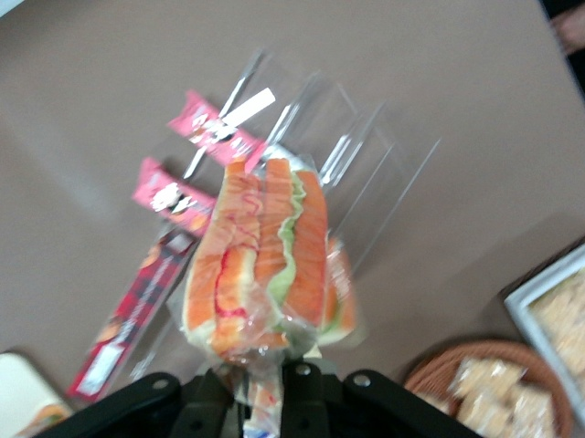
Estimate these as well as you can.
Q1. Estimate how far the sandwich at (265, 265) lies from point (276, 287) in the physical scene.
(A) 10 mm (B) 20 mm
A1. (A)

Q2. Estimate how far point (419, 414) lies from point (331, 73) in the physical scene.
(A) 494 mm (B) 281 mm
A2. (A)

Q3. Estimate how far point (346, 68) lies from point (38, 247) in the physical scene.
(A) 774 mm (B) 532 mm
A3. (B)

